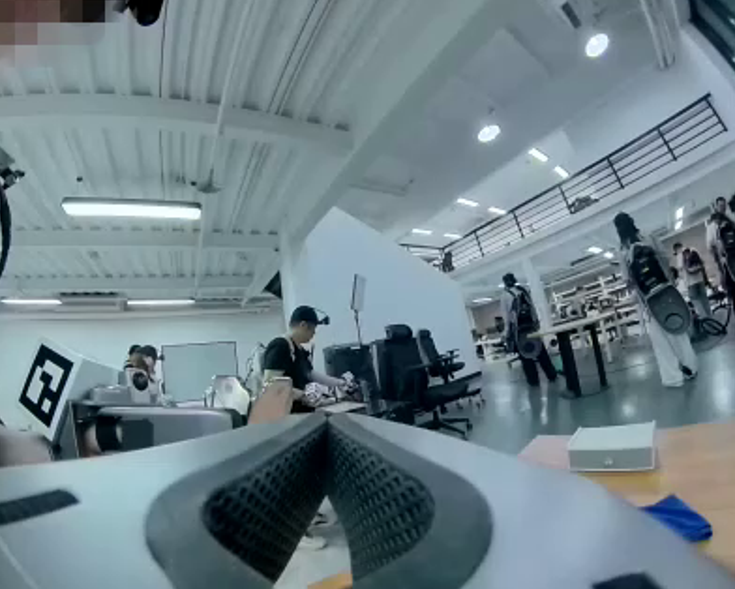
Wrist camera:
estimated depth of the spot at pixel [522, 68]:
8.0 feet
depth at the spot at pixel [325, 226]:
12.0 feet
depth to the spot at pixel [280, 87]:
5.3 feet
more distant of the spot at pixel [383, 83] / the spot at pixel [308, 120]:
the spot at pixel [308, 120]
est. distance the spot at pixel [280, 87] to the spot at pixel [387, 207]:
11.0 feet
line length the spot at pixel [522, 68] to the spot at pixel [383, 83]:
6.7 feet
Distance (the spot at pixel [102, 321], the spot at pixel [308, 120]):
18.2 feet
